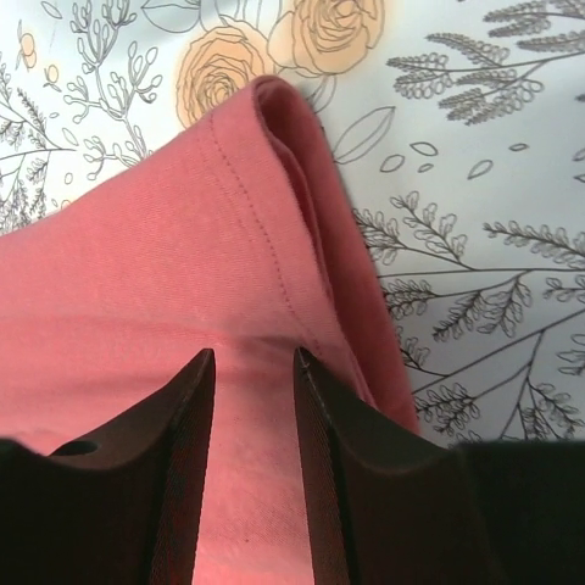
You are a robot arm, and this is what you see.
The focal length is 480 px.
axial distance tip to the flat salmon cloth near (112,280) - 4.8 centimetres.
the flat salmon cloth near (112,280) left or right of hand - Left.
